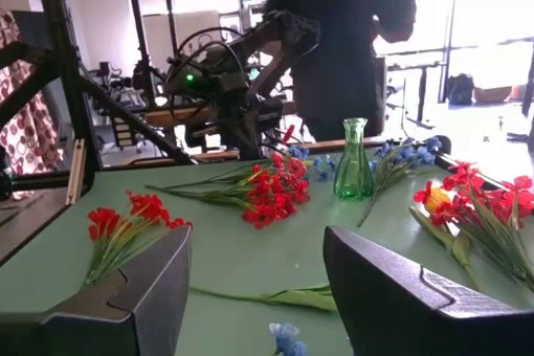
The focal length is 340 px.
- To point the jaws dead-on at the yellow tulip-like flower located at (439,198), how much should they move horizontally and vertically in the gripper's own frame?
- right: 10.5in, then down: 4.8in
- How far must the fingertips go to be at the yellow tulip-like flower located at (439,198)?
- 17.2in
